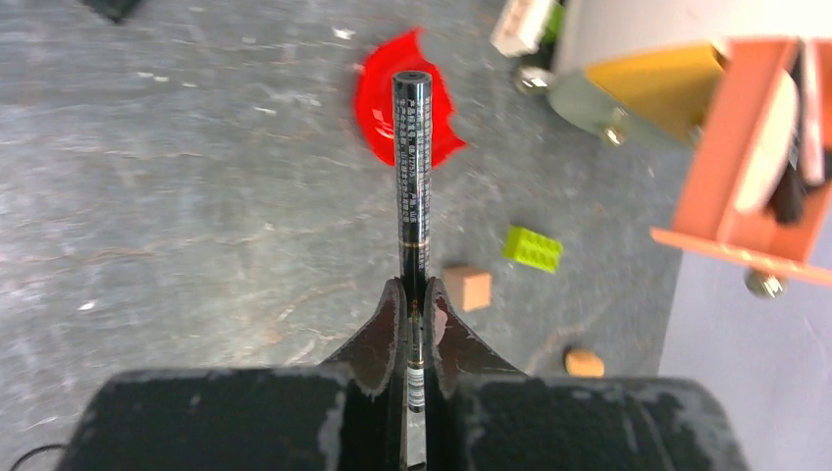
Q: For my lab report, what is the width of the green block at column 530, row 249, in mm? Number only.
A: 32
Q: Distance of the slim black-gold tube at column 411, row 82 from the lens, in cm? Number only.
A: 9.9
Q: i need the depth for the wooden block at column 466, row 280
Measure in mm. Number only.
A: 355
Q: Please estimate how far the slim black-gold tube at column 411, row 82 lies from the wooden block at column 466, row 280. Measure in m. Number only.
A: 0.269
